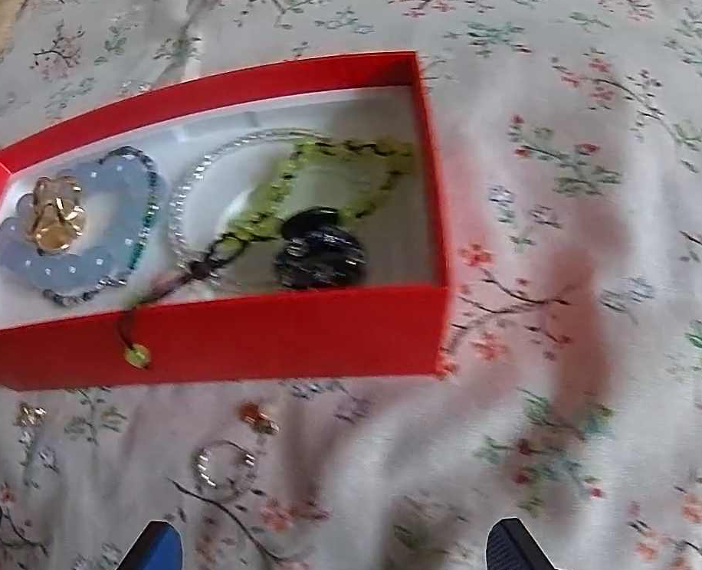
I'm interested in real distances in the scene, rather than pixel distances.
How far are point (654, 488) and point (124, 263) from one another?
0.18 m

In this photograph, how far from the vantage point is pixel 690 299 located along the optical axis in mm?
143

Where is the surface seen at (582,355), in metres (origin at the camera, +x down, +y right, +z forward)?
(0.019, 0.075, 0.140)

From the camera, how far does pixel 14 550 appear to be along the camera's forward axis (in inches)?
5.25

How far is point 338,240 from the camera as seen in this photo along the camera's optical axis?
12.4 cm

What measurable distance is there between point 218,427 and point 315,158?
0.310 feet

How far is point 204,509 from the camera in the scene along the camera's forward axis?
13.6 cm

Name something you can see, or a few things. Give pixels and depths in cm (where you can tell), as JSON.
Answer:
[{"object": "clear beaded bracelet", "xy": [211, 185]}, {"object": "small reddish-gold earring", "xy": [258, 415], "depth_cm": 15.0}, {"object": "silver beaded hoop", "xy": [223, 465]}]

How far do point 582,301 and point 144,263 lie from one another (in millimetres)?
145

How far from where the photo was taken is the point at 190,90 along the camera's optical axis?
15.4 cm

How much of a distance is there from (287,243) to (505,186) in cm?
9.9

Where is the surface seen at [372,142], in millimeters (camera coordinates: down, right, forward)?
(-46, 7, 147)

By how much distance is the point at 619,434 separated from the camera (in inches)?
4.85

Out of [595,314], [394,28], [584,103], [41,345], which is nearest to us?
[41,345]

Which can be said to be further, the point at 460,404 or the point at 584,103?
the point at 584,103

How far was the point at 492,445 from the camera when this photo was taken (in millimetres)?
133

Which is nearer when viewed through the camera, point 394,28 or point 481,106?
point 481,106

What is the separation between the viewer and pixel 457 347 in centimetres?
15.2
